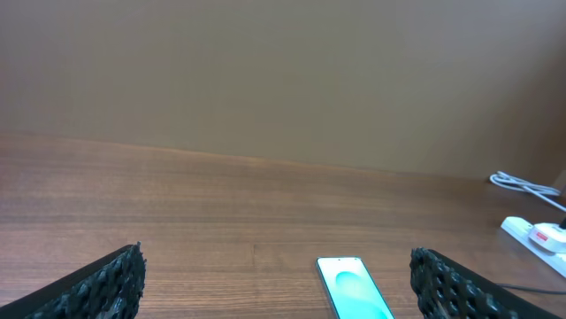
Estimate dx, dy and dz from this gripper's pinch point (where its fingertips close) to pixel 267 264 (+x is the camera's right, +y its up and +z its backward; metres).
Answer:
(-0.020, -0.104, -0.284)

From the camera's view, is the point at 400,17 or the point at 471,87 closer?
the point at 400,17

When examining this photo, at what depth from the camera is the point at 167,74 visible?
1.812 feet

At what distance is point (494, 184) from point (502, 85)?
293 millimetres

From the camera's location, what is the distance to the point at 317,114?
0.646 meters

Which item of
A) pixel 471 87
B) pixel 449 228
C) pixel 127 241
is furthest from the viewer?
pixel 471 87

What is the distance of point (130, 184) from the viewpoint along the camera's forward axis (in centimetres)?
47.7

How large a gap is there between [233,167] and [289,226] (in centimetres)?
20.4

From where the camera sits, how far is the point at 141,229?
1.281ft

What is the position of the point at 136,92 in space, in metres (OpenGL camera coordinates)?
(-0.287, 0.132, -0.556)

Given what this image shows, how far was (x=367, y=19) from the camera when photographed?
0.572 metres

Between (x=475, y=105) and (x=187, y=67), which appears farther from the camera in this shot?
(x=475, y=105)

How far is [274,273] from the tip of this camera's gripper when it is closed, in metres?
0.295

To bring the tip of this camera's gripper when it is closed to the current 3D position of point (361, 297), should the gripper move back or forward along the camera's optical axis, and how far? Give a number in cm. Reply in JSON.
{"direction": "forward", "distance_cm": 25.4}

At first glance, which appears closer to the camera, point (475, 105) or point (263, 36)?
point (263, 36)

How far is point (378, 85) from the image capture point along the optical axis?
641 millimetres

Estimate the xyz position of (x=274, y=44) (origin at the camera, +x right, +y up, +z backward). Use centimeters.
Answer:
(-1.8, 22.7, -56.2)

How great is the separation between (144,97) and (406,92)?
568mm

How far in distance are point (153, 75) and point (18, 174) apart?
0.268 meters

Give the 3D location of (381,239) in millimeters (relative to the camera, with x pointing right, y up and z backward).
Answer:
(164, -132, -479)

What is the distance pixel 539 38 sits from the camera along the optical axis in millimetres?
659

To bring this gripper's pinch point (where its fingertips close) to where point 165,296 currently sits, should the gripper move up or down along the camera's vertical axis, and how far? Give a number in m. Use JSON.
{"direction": "down", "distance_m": 0.113}

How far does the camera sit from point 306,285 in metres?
0.360

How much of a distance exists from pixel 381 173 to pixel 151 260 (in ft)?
1.860

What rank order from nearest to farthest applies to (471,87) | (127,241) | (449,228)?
(127,241) → (449,228) → (471,87)

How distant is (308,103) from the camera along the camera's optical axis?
0.630 m

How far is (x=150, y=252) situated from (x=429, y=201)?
1.867 ft
